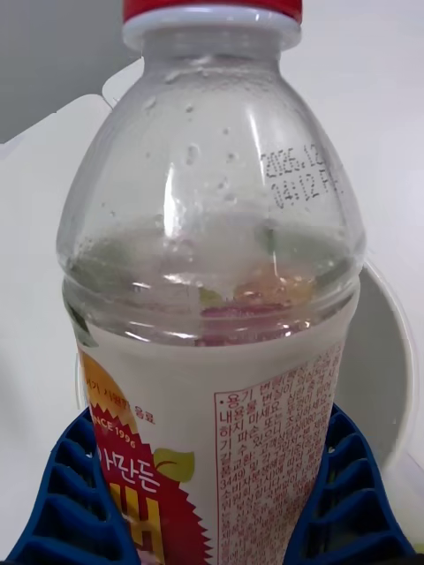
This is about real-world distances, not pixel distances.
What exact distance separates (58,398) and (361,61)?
698 millimetres

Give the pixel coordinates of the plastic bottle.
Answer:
(212, 291)

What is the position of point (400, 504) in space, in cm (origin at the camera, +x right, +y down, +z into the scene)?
(20.0, 22.9, 35.7)

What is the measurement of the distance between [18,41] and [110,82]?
0.653 feet

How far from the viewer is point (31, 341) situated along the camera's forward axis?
479mm

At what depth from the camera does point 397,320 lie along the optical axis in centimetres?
20.9

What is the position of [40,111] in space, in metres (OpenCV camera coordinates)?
(-0.358, -0.370, 0.730)

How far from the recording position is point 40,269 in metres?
0.521

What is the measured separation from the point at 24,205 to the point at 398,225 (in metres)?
0.573

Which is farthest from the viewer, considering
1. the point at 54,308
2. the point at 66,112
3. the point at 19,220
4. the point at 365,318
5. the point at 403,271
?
the point at 66,112

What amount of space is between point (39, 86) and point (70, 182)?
0.983 feet

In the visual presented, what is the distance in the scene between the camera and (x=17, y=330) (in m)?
0.487

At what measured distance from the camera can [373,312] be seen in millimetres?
231

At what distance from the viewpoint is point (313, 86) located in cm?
56.7

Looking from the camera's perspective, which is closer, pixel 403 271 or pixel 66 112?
pixel 403 271

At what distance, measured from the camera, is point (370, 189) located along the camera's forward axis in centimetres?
48.3

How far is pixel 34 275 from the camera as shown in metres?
0.518

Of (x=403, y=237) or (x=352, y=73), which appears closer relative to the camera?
(x=403, y=237)
